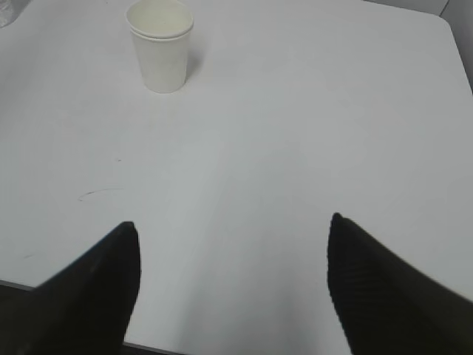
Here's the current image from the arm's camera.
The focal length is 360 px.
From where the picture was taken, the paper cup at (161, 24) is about 43 centimeters away.
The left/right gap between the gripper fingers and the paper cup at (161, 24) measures 8 centimeters left.
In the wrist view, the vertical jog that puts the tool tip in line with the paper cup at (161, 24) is 5 centimeters up.
